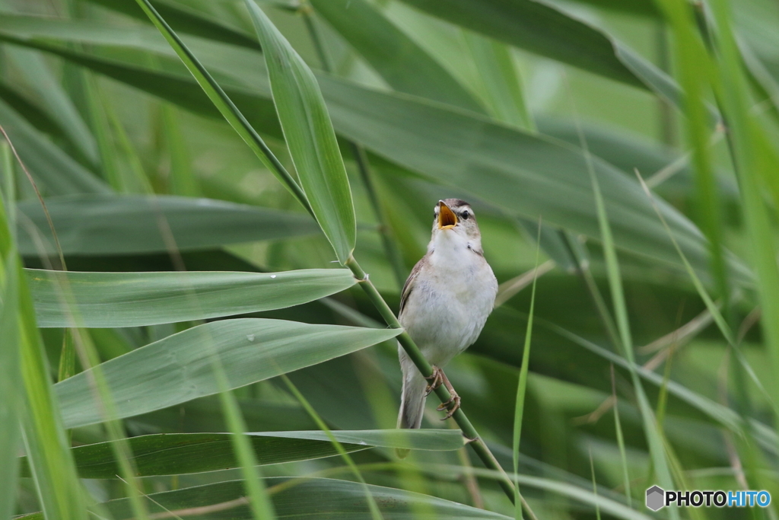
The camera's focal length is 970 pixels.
Q1. The diagonal plant stem at (361, 161) — depth?
A1. 569 mm

